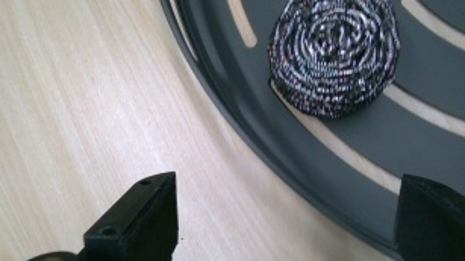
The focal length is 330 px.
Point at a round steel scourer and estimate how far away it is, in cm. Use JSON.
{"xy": [333, 49], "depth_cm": 13.7}
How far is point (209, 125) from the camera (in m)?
0.186
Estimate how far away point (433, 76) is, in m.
0.168
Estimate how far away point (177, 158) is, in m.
0.188
